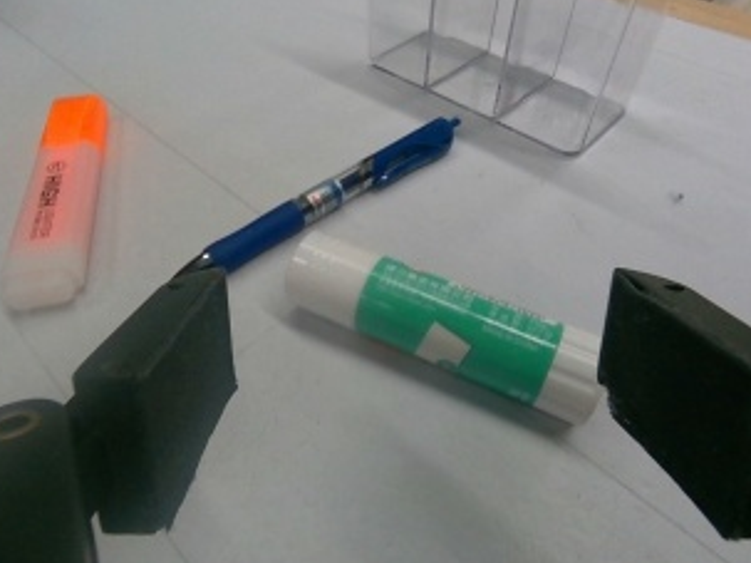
(1) Is the width of the orange highlighter above 0.044 m? Reply YES or NO.
Solution: NO
(2) How do the glue stick at [521, 353] and the orange highlighter compare, which is closer to the camera? Answer in a sentence.
Solution: Looking at the glue stick at [521, 353] and the orange highlighter, the camera sits closer to the glue stick.
(3) What's the camera's distance to the blue pen (m)? Tell me briefly.
Solution: The blue pen is at a depth of 0.234 m.
